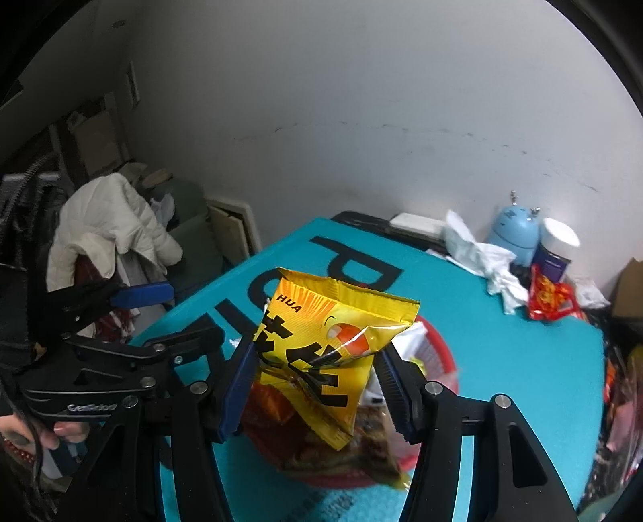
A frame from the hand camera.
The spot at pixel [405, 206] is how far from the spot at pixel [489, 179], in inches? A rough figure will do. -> 7 inches
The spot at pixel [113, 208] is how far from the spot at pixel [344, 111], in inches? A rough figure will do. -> 24 inches
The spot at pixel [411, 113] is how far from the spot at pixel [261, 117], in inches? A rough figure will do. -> 16 inches
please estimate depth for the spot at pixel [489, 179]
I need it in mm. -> Approximately 311 millimeters.
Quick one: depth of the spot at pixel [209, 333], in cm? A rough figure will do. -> Looks like 14 centimeters.
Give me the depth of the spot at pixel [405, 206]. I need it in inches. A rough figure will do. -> Somewhere near 18 inches.
